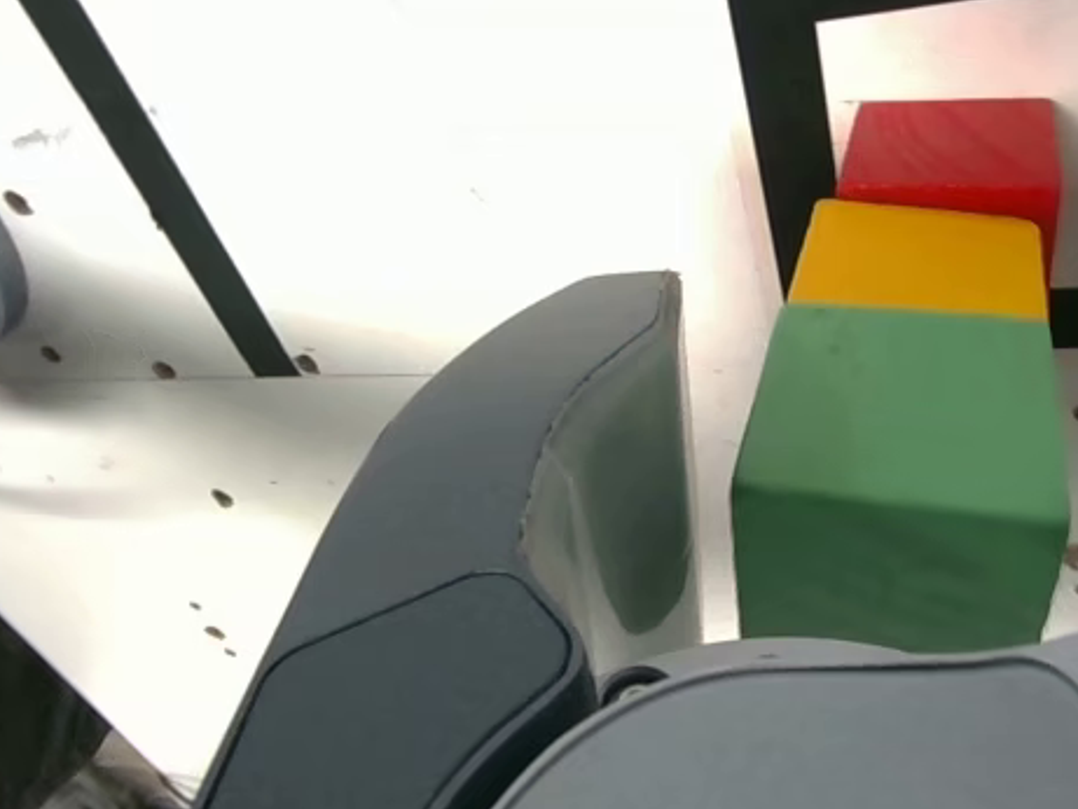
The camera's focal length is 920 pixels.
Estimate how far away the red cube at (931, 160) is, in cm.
18.4
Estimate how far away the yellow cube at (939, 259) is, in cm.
15.1
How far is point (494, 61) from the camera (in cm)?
21.8
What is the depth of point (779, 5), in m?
0.193
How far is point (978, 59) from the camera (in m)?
0.189
